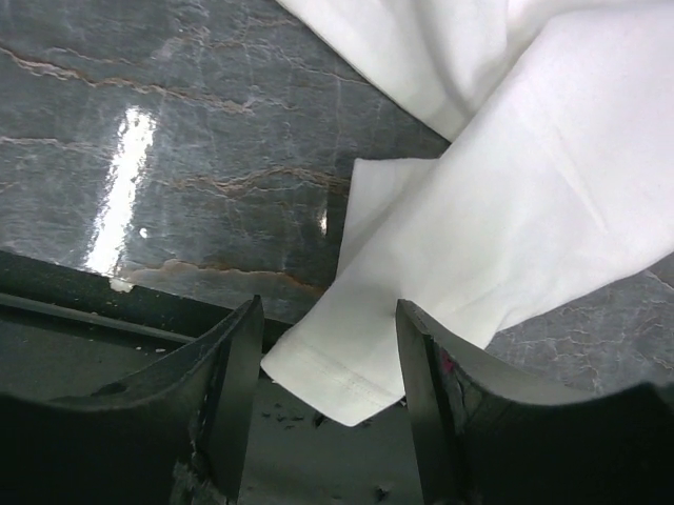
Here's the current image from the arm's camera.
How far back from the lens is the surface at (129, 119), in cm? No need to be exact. 14 centimeters
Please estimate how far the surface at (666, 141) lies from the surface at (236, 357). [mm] 174 millimeters
